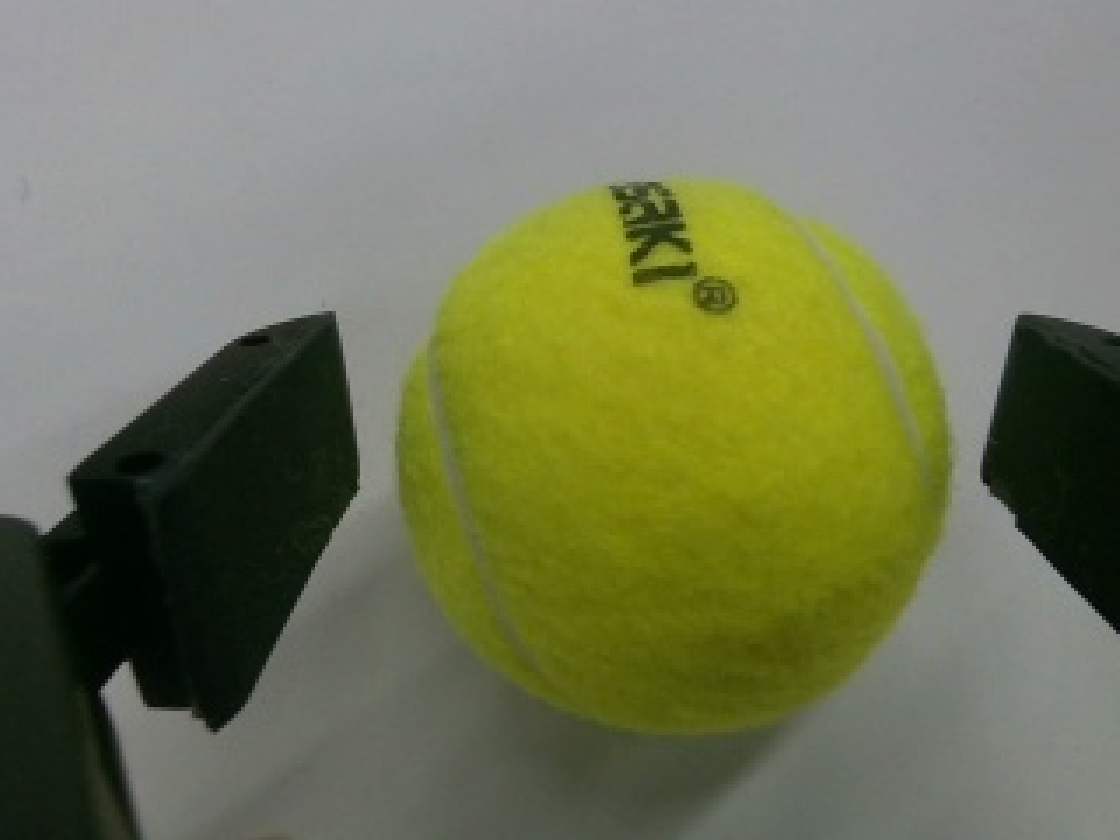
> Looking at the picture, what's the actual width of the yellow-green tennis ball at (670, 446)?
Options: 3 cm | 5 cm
5 cm
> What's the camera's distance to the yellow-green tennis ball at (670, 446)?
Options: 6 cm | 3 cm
6 cm
